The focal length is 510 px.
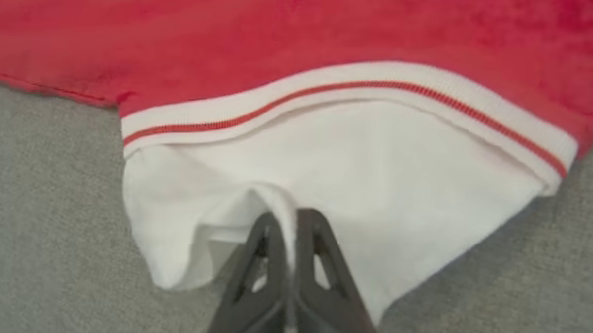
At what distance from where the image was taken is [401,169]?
0.148 m

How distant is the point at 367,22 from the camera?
184mm

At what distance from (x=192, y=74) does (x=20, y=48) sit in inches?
5.58

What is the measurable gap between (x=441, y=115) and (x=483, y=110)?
0.038 ft

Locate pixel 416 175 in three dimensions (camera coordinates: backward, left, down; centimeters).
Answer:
(-14.6, -3.4, 0.3)

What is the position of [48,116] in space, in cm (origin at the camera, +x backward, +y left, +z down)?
(-27.6, 13.8, -2.8)

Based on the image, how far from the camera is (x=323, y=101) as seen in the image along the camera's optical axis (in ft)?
0.563

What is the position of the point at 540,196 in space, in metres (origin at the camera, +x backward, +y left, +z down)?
(-0.148, -0.070, 0.009)

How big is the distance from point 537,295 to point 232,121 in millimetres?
113

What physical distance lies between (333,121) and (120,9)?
0.509 feet

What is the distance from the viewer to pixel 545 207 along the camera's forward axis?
0.153 metres

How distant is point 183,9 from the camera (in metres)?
0.238

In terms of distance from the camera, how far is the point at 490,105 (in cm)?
14.8

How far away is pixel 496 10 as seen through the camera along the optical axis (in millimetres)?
166

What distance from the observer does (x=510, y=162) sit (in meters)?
0.145

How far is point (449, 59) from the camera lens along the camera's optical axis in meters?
0.159

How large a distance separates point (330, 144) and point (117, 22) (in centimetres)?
15.8
